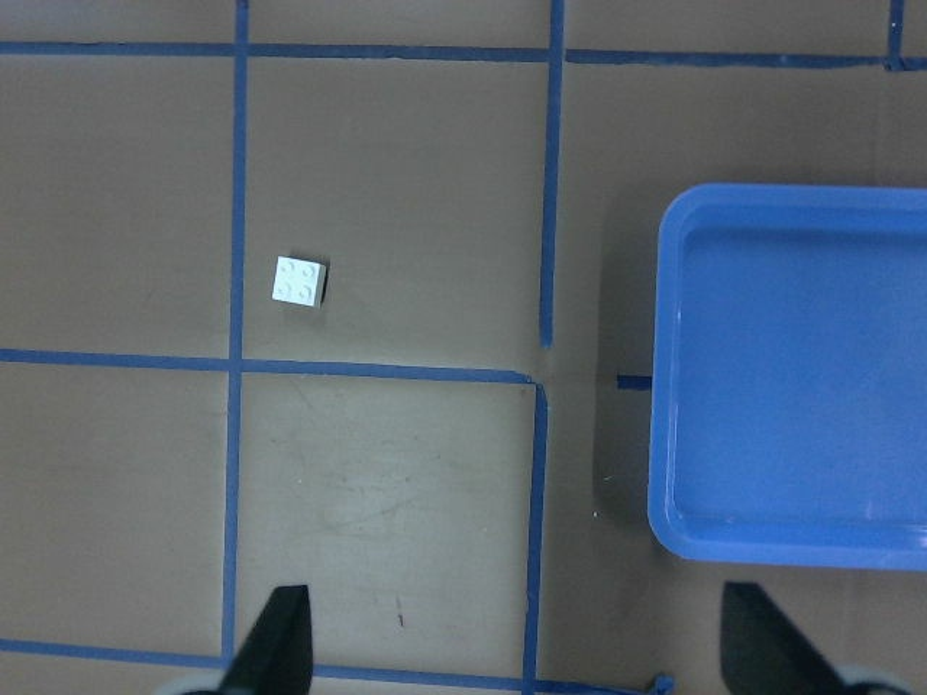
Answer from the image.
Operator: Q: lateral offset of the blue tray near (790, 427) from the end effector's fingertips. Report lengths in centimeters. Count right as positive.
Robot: 22.9
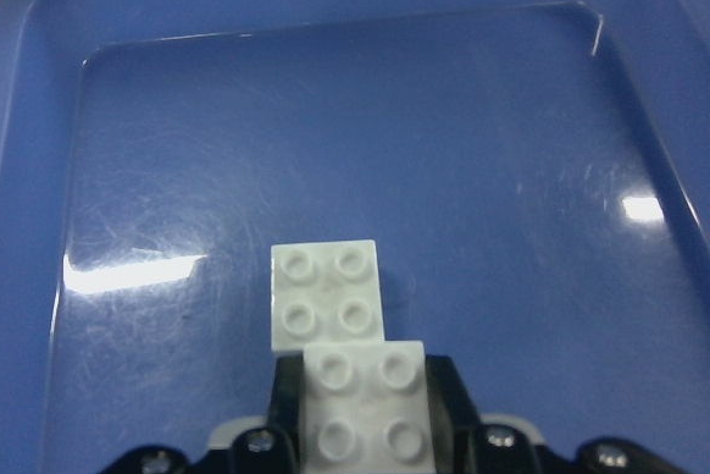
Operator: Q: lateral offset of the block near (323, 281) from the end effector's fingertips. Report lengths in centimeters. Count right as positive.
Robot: -1.2
